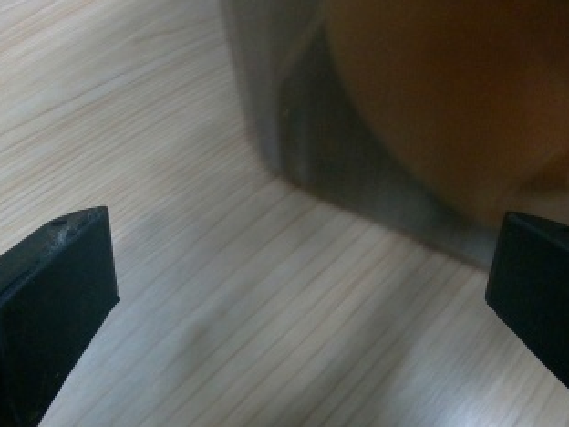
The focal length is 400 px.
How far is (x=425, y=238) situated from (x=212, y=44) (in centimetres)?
12.7

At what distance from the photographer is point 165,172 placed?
0.150m

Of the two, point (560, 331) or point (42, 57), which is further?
point (42, 57)

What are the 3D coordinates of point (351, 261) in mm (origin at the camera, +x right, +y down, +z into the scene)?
(23, 17, 137)

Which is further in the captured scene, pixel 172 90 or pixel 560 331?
pixel 172 90

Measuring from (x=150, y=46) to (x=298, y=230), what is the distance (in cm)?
11.4

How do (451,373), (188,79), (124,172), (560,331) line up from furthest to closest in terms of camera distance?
1. (188,79)
2. (124,172)
3. (451,373)
4. (560,331)

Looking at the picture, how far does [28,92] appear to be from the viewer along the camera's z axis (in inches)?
6.52

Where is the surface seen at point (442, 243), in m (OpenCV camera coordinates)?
(0.054, 0.010, 0.140)

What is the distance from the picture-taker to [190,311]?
0.417ft

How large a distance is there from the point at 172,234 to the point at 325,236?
0.178 feet

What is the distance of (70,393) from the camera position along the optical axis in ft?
0.376

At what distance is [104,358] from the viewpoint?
0.119 meters

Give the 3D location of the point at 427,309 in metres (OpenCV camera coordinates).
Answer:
(0.046, 0.031, 0.131)

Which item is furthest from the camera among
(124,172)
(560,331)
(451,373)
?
(124,172)

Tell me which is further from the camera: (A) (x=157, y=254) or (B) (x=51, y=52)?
(B) (x=51, y=52)

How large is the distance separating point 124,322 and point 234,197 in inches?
2.22

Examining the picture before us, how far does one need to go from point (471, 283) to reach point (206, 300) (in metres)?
0.088

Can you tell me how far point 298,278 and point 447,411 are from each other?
5.9 centimetres

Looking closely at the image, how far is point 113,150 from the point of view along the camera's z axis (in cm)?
15.4

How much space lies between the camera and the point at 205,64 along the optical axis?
0.176 meters

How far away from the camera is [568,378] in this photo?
0.240 ft

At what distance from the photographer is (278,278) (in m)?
0.134
